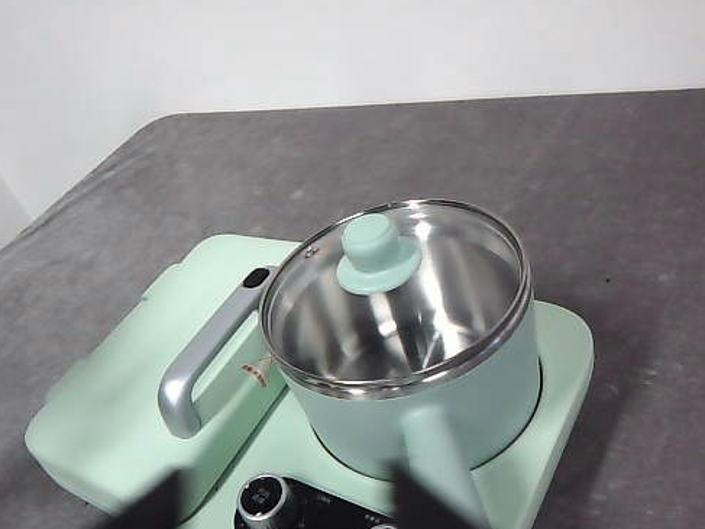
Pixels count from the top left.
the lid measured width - 10.0 centimetres
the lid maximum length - 15.2 centimetres
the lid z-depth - 36.2 centimetres
